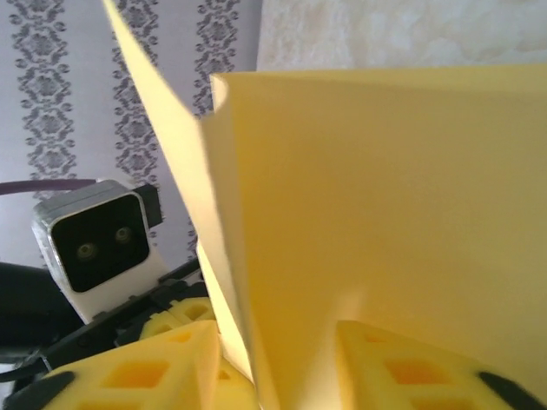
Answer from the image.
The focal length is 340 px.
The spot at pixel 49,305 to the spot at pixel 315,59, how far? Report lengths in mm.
347
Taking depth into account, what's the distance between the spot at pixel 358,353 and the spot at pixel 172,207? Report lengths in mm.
629
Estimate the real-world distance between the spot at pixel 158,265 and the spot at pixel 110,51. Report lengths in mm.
479
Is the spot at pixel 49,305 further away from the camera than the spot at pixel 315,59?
Nope.
